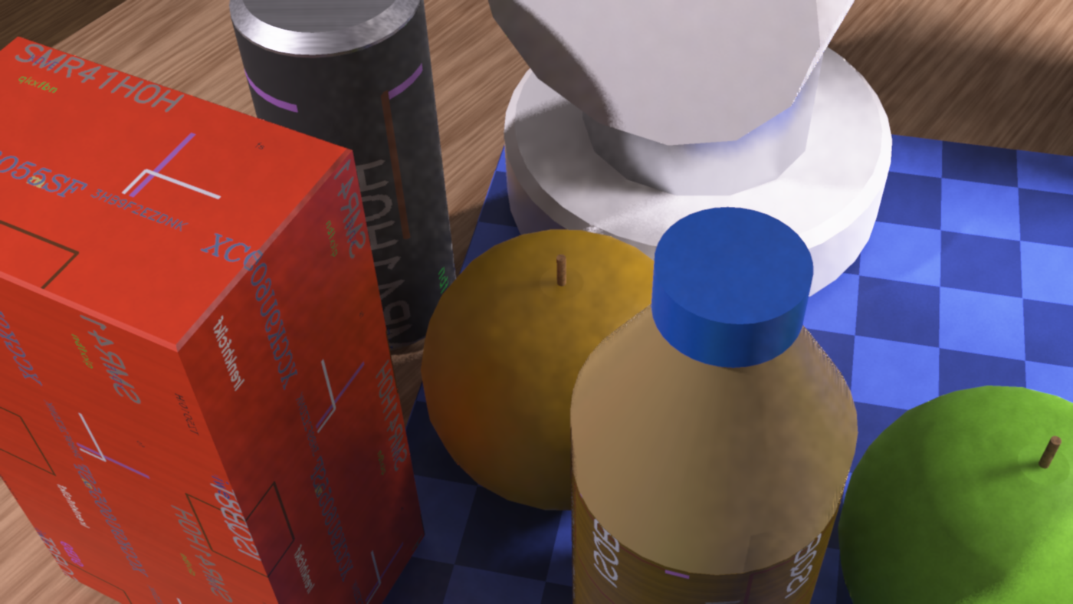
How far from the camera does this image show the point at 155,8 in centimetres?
55.9

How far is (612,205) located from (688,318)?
194mm

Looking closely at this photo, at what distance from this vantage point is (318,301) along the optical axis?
10.50 inches

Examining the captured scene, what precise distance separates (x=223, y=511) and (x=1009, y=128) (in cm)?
35.6

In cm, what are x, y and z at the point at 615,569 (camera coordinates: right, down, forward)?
(1.8, 6.0, 28.0)

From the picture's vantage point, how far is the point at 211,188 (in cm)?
25.1

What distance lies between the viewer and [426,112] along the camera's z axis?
0.363 m

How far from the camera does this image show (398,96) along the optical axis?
346 mm

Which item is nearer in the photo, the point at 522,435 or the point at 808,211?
the point at 522,435

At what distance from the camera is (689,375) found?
0.794 ft

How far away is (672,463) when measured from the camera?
249 mm

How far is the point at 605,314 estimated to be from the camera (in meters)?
0.336

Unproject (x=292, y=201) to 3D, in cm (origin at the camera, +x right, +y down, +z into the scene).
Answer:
(-4.9, -2.0, 24.8)

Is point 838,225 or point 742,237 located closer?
point 742,237

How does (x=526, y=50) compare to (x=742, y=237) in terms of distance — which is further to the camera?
(x=526, y=50)

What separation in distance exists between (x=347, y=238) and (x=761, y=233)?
0.089 metres

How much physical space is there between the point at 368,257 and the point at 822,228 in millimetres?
187

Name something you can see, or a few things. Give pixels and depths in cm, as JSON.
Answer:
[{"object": "can", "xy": [371, 112], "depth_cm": 34.4}, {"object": "box", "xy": [192, 347], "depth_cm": 22.8}]
